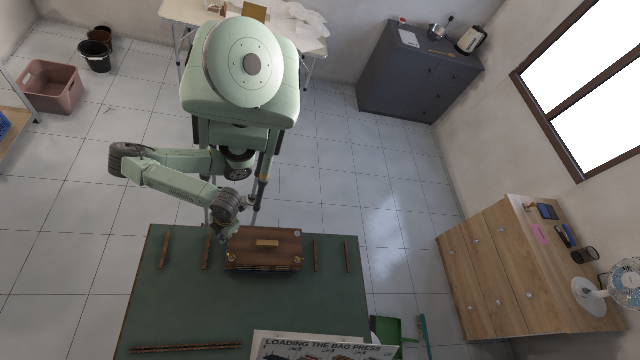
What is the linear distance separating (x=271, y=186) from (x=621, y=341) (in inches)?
91.63

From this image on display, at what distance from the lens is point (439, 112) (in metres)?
3.130

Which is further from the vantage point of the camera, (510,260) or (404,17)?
(404,17)

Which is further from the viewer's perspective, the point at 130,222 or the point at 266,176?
the point at 130,222

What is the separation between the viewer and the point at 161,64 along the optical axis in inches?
102.23

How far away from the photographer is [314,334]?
1060 mm

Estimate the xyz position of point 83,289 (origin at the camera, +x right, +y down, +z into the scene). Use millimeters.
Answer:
(-1309, 606, 1576)

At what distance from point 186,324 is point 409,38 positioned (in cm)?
261.8

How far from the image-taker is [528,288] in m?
1.654

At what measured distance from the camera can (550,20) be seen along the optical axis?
2148 millimetres

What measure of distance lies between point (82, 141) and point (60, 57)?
0.899 m

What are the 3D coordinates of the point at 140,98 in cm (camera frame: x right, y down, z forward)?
(-147.4, -66.9, 233.8)

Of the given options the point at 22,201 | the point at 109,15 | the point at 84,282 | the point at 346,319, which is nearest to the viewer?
the point at 346,319

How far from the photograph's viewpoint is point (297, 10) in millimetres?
2333

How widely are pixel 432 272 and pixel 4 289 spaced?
2.683 meters

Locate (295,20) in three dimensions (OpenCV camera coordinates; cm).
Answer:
(-20.2, -131.5, 234.9)

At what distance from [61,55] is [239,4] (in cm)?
153.1

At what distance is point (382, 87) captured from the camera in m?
2.789

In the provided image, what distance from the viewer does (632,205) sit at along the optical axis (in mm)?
1593

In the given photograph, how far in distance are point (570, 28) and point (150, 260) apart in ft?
9.737

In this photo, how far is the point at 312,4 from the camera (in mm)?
2486

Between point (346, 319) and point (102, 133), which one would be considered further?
point (102, 133)

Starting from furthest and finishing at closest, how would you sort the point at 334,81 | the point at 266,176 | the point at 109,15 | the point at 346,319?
the point at 334,81, the point at 109,15, the point at 266,176, the point at 346,319
